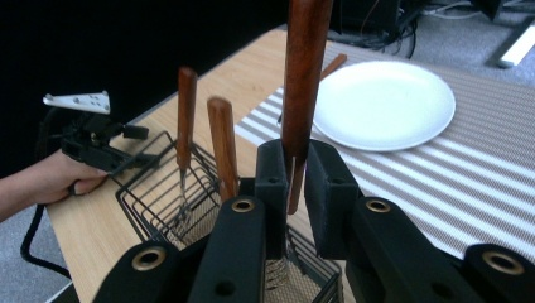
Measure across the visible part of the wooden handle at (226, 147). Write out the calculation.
True size ≈ 1.4 cm
Opposite edges: (213, 149), (235, 147)
Size in pixels = sqrt((235 - 213)^2 + (149 - 147)^2) = 22 px
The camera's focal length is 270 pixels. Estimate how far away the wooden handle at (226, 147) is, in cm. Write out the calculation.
Depth = focal length * true size / size in pixels = 270 * 1.4 / 22 = 17.2 cm
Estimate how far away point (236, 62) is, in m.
0.617
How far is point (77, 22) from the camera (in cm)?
67.6
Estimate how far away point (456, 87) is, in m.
0.413
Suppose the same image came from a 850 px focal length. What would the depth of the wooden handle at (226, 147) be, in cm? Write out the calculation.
Depth = focal length * true size / size in pixels = 850 * 1.4 / 22 = 54.1 cm
